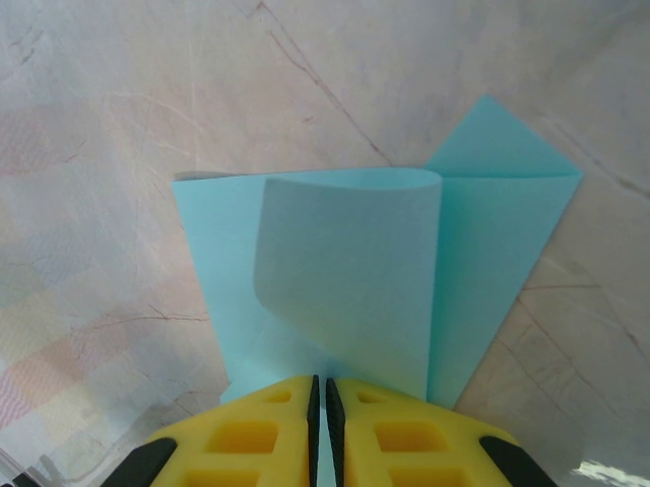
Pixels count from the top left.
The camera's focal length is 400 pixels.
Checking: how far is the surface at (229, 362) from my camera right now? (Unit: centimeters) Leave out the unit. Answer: 11.1
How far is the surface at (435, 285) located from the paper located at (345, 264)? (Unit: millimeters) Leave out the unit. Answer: 18
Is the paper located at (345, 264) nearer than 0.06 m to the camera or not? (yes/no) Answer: No.
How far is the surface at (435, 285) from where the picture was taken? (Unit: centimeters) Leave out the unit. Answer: 6.8
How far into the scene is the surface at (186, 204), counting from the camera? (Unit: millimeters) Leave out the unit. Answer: 94
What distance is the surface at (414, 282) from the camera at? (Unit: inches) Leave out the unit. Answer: 2.7
